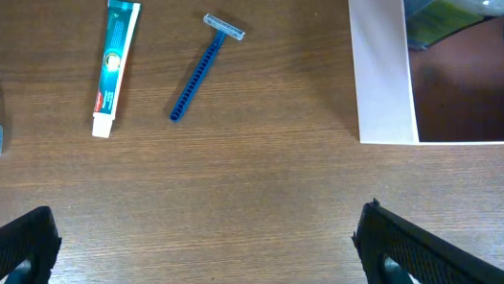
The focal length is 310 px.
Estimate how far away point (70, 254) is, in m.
0.314
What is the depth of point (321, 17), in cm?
32.6
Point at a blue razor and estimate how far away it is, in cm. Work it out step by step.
Location: (224, 29)
Edge pixels: (176, 122), (225, 22)
Apparent size = √((225 - 176)² + (122 - 22)²) = 111 px
True size ≈ 11.3 cm
Depth = focal length · true size / apparent size = 310 · 11.3 / 111 = 31.6 cm
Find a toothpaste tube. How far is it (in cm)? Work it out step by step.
Location: (125, 11)
Edge pixels: (106, 138), (125, 1)
Apparent size = √((125 - 106)² + (138 - 1)²) = 138 px
True size ≈ 14.6 cm
Depth = focal length · true size / apparent size = 310 · 14.6 / 138 = 32.8 cm
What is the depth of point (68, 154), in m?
0.324
